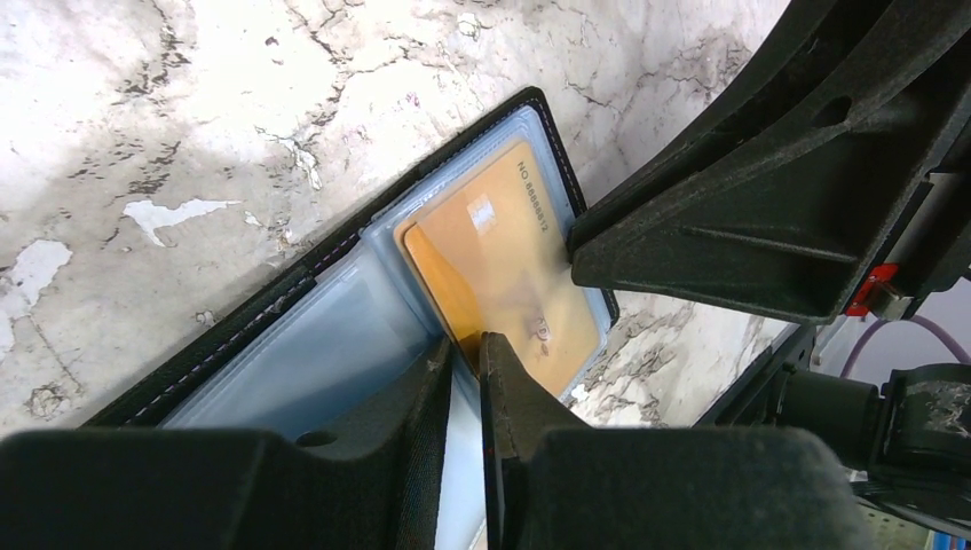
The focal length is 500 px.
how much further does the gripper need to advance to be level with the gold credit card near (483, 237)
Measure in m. Approximately 0.025 meters
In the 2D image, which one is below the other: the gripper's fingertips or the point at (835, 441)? The point at (835, 441)
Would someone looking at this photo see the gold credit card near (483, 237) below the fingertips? No
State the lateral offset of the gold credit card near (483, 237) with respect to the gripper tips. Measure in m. Right: 0.005 meters
